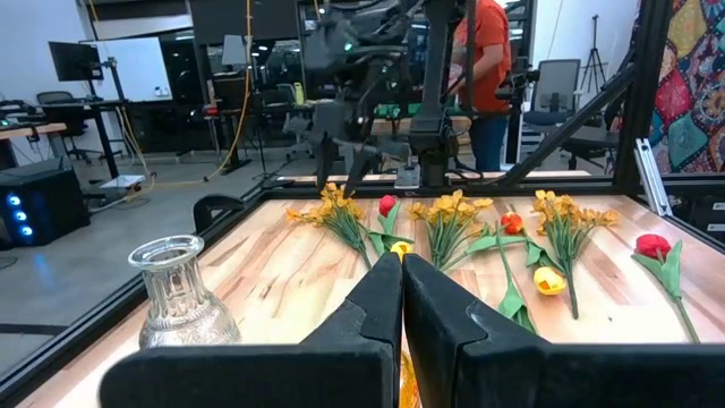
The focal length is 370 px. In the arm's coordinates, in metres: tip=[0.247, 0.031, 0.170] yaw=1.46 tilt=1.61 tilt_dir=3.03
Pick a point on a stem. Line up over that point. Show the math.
Stem: pixel (677, 299)
Where the gripper would land: below the picture
Error right in the picture ≈ 0.311 m
Error up in the picture ≈ 0.240 m
Picture right, in the arm's axes = (cos(yaw), sin(yaw)) = (cos(1.46), sin(1.46)) = (0.111, 0.994)
Picture up, in the arm's axes = (-sin(yaw), cos(yaw)) = (-0.994, 0.111)
Move = error right × picture right + error up × picture up = 0.311 × (0.111, 0.994) + 0.240 × (-0.994, 0.111) = (-0.204, 0.336) m
New position = tip + move = (0.247, 0.031) + (-0.204, 0.336) = (0.043, 0.367) m
Distance to move = √((-0.204)² + 0.336²) = 0.393 m
Lined up already (within 0.02 m)? 0.393 ≥ 0.02, so no
